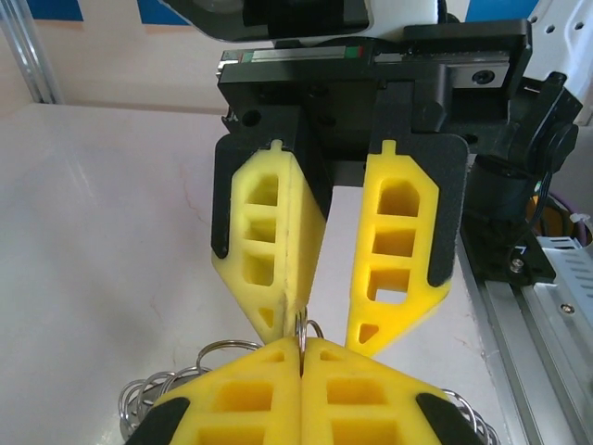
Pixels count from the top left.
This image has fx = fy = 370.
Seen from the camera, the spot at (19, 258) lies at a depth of 342mm.
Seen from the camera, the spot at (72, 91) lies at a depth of 726mm.
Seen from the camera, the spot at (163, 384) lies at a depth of 238mm.
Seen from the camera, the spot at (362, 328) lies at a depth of 102mm.
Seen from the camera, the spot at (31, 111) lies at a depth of 639mm.
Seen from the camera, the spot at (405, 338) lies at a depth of 277mm.
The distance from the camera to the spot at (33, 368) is 254mm.
